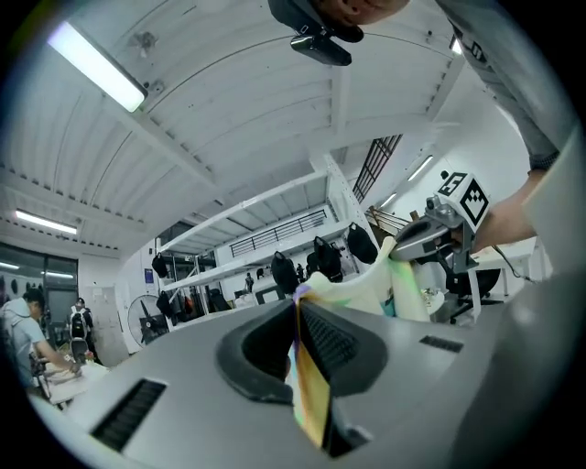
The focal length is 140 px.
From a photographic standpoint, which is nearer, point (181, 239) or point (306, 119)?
point (181, 239)

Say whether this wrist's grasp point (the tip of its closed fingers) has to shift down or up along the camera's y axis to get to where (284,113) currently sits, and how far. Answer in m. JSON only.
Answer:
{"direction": "up", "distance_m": 1.455}

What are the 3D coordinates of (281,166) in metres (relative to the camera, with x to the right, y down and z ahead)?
(-0.167, -0.943, 1.811)

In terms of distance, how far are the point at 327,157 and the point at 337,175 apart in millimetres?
194

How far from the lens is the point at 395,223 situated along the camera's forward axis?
4141 mm

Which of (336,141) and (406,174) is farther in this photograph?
(406,174)

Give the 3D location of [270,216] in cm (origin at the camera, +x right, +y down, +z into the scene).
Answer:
(-23.7, -17.5, 140.6)

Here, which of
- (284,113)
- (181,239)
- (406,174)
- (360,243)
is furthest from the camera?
(406,174)

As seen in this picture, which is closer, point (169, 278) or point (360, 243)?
point (360, 243)

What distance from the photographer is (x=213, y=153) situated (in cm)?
147.9

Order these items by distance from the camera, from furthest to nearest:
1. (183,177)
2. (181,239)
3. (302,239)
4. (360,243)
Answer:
(183,177) > (181,239) > (302,239) > (360,243)

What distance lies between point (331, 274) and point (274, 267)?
0.337 m

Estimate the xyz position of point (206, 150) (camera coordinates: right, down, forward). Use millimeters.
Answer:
(-1081, -1032, 1393)

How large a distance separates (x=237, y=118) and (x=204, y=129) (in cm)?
38.7

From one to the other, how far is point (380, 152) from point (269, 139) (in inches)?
144.86

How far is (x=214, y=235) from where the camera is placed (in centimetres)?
137.1

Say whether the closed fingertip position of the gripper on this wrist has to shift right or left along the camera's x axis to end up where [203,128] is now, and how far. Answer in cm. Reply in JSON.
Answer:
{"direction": "left", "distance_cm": 99.0}

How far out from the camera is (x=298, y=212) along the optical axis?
1547mm

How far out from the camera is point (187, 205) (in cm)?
203.5

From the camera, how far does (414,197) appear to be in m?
3.675

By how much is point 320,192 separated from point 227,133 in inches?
51.02

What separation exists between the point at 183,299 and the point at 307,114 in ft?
20.123

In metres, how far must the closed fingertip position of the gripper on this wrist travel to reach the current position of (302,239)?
0.764

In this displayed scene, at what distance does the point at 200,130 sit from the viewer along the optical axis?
1.128 meters

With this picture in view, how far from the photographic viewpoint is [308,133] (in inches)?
66.22

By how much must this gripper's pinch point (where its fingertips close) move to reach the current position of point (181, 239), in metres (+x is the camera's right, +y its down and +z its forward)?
(-1.073, 0.005, 0.992)

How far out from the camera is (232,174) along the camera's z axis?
1.819 meters
